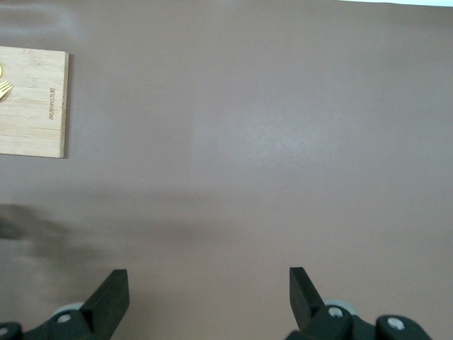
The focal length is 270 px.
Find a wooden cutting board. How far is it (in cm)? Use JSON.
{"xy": [33, 106], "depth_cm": 61.0}
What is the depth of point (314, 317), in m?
0.104
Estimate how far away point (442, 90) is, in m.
0.617
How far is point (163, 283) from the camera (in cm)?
64.7
